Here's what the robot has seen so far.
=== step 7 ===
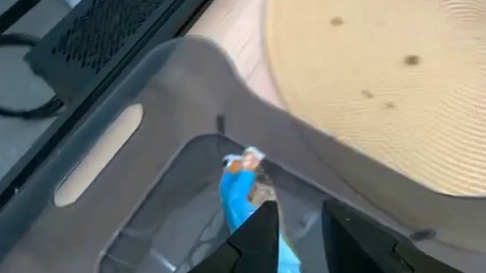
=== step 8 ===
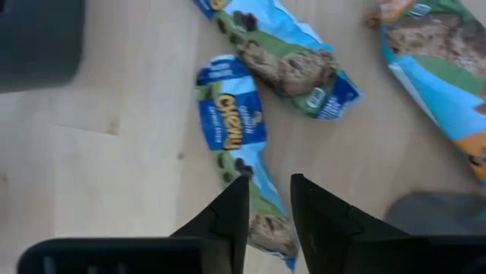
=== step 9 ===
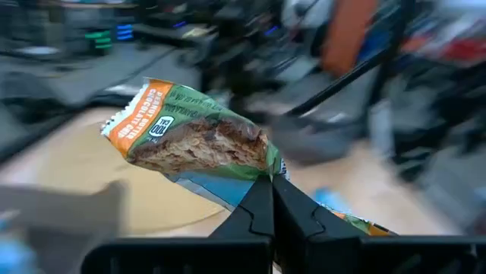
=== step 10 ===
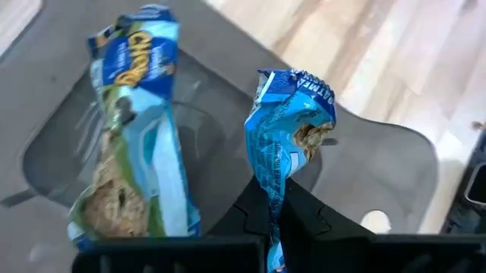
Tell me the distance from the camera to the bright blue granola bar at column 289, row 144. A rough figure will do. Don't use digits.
Nine centimetres
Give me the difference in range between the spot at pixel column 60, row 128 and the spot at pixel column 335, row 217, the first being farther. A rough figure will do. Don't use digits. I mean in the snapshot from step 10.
Eight centimetres
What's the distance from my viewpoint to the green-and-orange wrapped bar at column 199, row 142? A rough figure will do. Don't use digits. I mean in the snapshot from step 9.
Eleven centimetres
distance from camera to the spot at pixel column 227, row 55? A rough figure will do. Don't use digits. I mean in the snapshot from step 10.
Eighteen centimetres
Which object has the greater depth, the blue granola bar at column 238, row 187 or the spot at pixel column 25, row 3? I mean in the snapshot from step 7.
The spot at pixel column 25, row 3
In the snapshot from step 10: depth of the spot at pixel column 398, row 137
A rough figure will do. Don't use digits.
Twenty-three centimetres
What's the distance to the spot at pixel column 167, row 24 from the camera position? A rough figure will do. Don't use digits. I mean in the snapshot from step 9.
One hundred five centimetres
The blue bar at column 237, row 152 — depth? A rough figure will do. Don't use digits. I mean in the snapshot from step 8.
Thirteen centimetres
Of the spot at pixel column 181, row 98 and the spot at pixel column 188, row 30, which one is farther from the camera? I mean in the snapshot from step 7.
The spot at pixel column 188, row 30
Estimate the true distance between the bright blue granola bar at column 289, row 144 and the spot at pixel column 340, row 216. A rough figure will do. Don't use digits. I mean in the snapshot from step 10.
Three centimetres
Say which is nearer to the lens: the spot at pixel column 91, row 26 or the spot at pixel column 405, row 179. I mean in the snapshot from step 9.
The spot at pixel column 405, row 179
